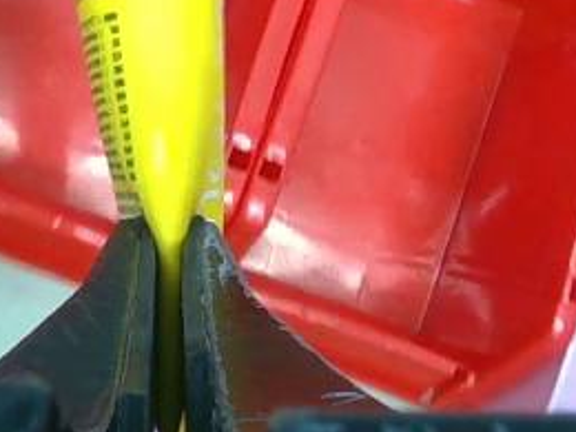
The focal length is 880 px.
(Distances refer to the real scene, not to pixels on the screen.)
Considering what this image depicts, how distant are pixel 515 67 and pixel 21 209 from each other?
208mm

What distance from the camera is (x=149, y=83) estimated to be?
136 mm

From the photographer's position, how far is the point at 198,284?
11.1 cm

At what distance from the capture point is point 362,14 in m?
0.355

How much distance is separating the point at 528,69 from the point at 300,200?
10.4cm

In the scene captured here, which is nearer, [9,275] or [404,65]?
[9,275]

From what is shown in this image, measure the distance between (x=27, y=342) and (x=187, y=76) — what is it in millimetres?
59

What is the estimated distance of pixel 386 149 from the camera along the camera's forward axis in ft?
1.180

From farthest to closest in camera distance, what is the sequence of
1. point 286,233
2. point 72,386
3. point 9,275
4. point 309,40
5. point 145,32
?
point 286,233, point 9,275, point 309,40, point 145,32, point 72,386

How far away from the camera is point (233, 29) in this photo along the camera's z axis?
0.299 meters

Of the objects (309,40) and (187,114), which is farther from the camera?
(309,40)

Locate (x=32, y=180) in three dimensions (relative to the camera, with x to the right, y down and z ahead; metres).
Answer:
(-0.094, -0.013, 0.313)

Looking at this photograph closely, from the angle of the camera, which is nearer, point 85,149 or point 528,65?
point 85,149

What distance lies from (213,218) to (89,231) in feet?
0.480

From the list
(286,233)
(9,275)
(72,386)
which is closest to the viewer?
(72,386)

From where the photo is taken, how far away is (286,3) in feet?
0.869

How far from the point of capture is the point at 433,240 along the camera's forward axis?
36.7 cm

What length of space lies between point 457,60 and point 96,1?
0.832ft

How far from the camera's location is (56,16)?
314 mm

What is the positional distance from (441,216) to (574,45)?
0.278ft

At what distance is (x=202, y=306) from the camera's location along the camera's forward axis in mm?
103

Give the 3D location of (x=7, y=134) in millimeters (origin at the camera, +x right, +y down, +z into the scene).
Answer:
(-103, -30, 309)

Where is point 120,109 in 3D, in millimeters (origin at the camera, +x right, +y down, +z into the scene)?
(-27, -17, 137)
